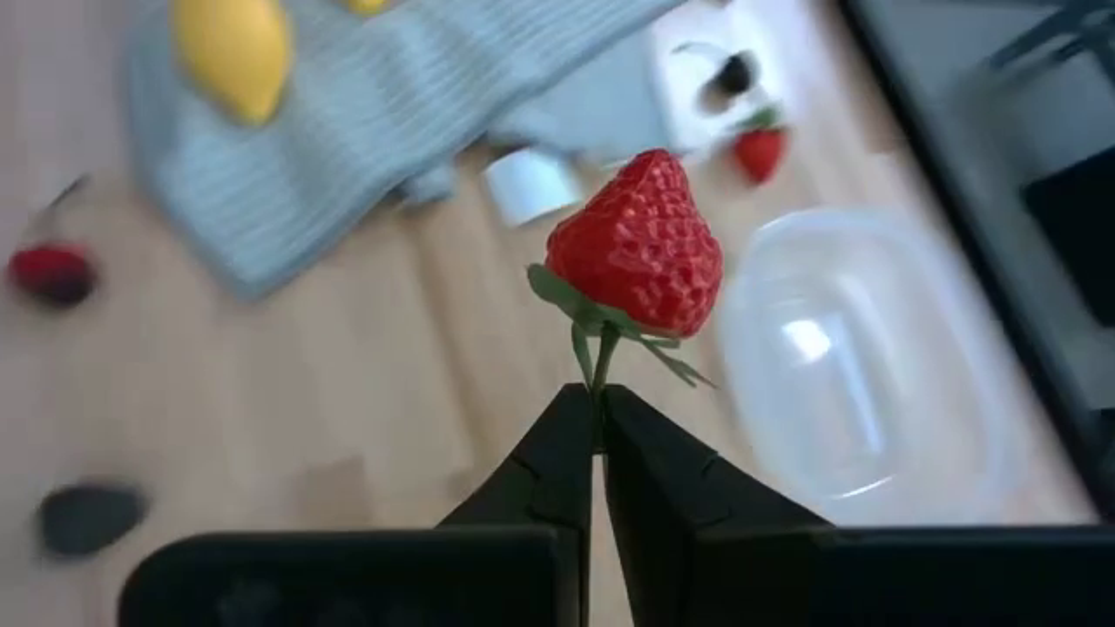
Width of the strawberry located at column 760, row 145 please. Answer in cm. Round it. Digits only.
3
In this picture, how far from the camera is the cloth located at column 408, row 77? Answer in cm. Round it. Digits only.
28
